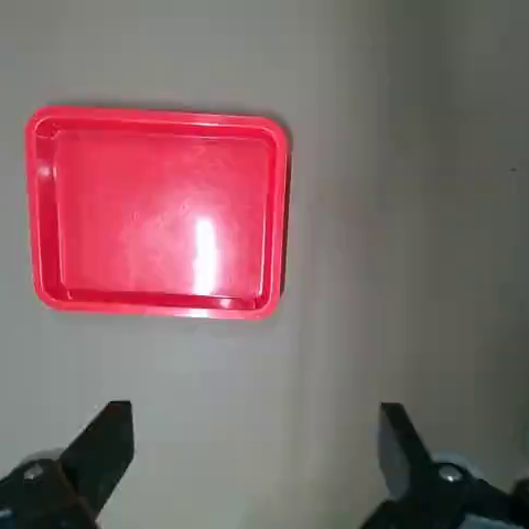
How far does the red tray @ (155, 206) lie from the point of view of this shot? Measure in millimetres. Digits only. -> 578
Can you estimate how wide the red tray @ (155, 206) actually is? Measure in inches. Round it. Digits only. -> 13
